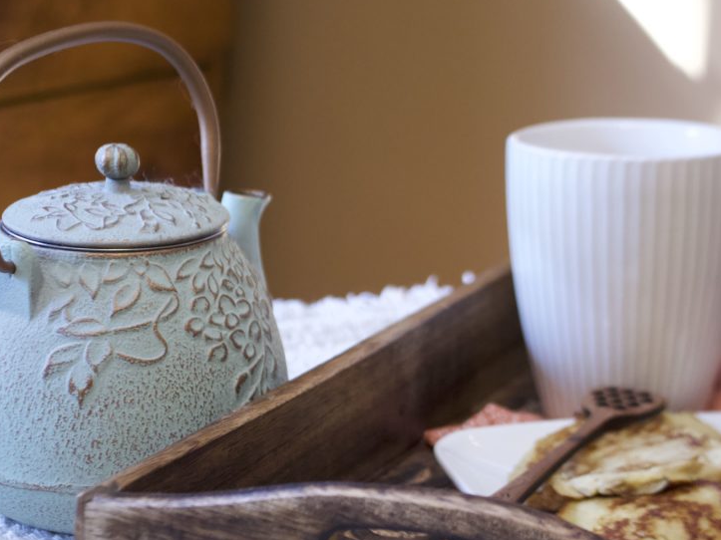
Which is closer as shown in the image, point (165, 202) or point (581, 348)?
point (165, 202)

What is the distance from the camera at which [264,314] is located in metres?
0.48

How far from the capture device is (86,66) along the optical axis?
115 centimetres

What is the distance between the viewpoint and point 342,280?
1484 millimetres

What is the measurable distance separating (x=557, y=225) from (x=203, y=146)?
0.72ft

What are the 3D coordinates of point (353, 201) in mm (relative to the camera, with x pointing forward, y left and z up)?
(1444, 10, 100)

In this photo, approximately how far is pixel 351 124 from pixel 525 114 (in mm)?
260

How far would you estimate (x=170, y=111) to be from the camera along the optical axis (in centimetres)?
131

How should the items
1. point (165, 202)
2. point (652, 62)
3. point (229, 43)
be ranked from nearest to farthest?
point (165, 202) < point (652, 62) < point (229, 43)

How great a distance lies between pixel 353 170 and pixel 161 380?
103 cm

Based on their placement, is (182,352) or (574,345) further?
(574,345)

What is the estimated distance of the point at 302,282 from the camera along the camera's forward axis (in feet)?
5.01

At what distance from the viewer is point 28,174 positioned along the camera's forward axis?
1133 millimetres

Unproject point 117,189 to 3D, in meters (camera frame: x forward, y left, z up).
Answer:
(0.45, 0.11, 0.04)

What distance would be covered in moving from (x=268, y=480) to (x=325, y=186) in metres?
1.04

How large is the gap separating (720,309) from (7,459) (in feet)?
1.38

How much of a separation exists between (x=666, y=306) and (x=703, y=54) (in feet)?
2.23

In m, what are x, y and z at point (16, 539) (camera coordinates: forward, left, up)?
(0.44, 0.15, -0.12)

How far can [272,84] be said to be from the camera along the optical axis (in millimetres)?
1461

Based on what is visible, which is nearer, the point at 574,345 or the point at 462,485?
the point at 462,485

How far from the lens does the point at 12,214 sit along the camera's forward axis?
439mm

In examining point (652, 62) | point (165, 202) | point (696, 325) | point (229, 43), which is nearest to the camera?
point (165, 202)

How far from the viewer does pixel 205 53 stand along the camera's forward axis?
136 cm
